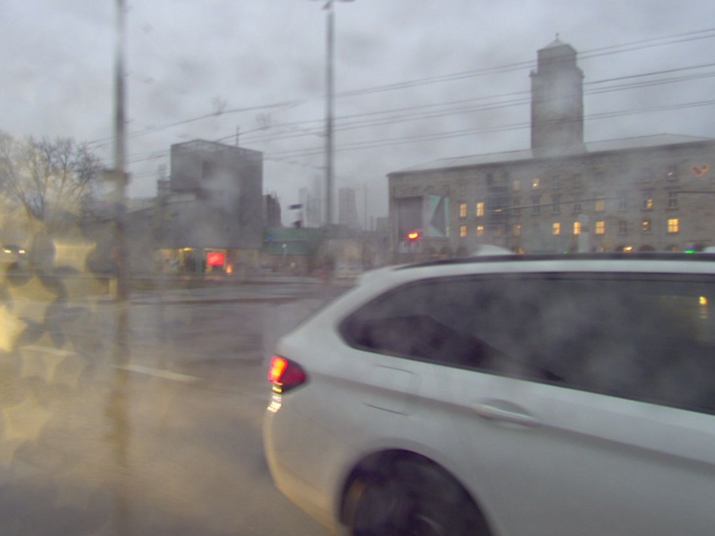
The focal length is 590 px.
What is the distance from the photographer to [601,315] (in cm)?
233

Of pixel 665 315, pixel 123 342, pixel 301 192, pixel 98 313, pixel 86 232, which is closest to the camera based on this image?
pixel 665 315

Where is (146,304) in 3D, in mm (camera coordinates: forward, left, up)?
(17212, 6339, -1073)

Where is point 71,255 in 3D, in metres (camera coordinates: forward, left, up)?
(72.89, 36.89, 1.48)

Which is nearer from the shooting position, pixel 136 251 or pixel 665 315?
pixel 665 315

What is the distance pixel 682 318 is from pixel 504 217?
42594 millimetres

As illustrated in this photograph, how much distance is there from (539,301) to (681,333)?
3.42 feet

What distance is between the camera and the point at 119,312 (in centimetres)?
1835

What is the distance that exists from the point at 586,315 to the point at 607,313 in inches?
6.9

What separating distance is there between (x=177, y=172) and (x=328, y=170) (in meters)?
36.3

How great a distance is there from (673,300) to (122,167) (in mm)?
18738

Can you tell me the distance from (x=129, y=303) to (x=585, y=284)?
56.9 ft

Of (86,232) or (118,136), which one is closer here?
(118,136)

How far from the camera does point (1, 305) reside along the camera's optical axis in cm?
1900

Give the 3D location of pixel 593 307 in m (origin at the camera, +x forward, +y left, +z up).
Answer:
(2.32, -0.87, -0.14)

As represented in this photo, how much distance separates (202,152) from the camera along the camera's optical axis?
59.0 metres

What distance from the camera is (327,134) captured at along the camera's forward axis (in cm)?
2965

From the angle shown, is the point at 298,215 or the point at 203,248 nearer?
the point at 298,215

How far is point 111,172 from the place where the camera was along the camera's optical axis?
60.5 ft

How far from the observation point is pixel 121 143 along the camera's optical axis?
1833cm

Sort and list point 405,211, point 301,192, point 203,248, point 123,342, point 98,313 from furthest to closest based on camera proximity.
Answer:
point 405,211
point 203,248
point 301,192
point 123,342
point 98,313

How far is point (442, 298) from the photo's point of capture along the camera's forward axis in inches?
102

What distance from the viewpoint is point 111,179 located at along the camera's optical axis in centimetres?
1845
